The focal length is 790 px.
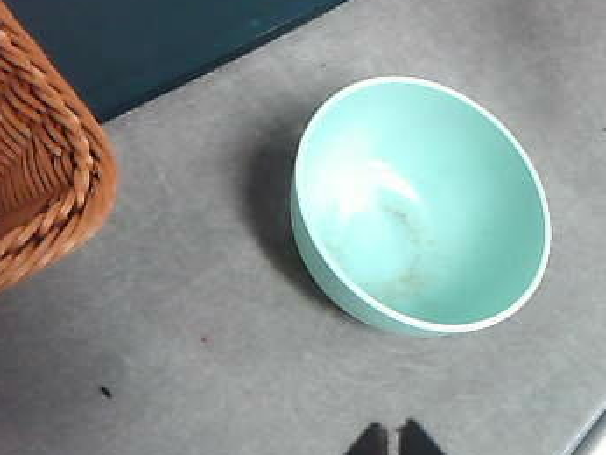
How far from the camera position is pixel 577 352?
39.2 centimetres

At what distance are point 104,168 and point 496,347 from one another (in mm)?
203

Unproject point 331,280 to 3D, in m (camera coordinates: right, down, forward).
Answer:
(0.012, 0.022, 0.326)

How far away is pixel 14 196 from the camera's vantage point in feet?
1.016

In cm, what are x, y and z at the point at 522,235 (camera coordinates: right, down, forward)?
(10.1, 0.3, 35.7)

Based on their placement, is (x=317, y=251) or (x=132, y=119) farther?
(x=132, y=119)

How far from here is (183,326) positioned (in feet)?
1.105

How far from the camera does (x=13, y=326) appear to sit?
317 mm

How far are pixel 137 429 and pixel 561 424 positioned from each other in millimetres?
197

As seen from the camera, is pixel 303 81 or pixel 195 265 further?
pixel 303 81

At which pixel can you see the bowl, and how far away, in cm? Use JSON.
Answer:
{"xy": [421, 205], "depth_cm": 39.8}

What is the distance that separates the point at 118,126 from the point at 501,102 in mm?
214

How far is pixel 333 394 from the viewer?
34.4cm

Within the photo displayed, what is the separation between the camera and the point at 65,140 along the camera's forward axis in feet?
0.947

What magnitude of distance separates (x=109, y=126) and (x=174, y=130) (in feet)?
0.091

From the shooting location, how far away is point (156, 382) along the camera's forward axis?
0.324 metres

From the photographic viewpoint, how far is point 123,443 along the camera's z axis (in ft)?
1.020
